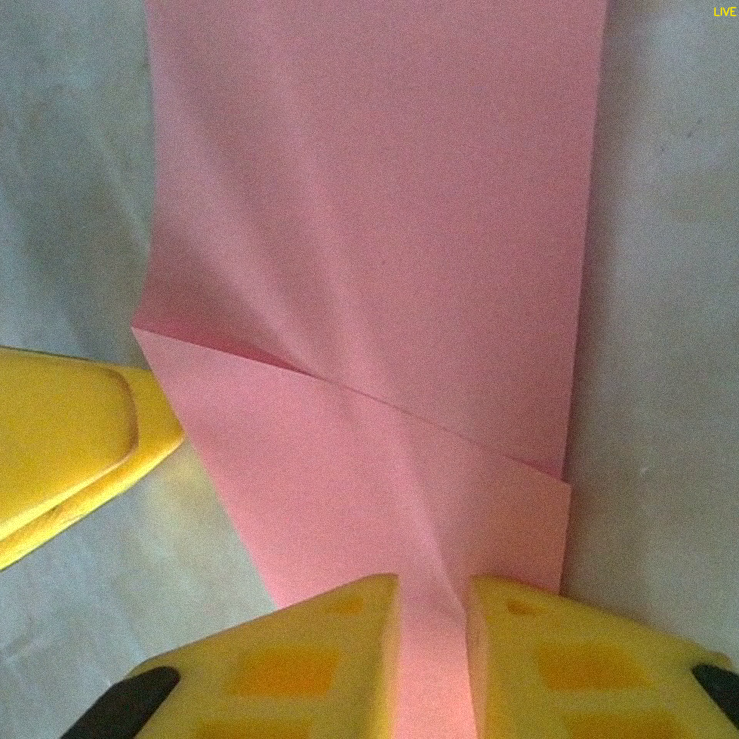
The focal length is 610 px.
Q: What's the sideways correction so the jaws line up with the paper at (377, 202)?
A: Left by 0.4 inches.
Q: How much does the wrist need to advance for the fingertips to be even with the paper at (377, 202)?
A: ~1.1 inches.
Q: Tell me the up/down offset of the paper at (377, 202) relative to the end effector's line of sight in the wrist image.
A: Up by 2.2 inches.
